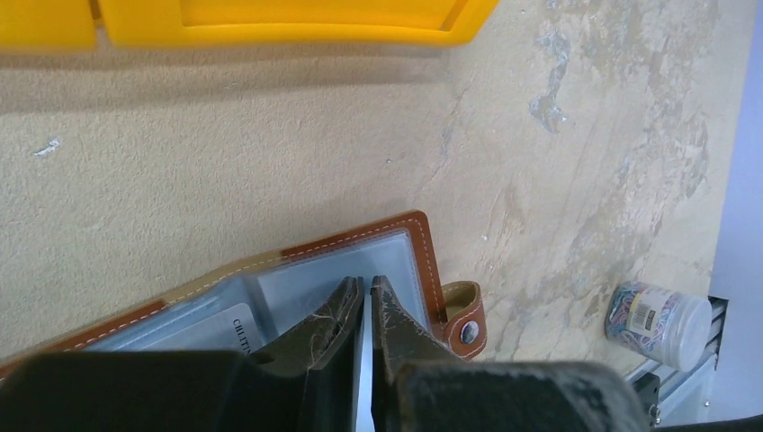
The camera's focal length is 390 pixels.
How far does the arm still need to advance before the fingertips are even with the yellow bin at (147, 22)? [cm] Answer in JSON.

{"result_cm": 1.0}

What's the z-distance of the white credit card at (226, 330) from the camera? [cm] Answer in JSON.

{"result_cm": 13.3}

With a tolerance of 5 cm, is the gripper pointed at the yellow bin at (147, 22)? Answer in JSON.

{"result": false}

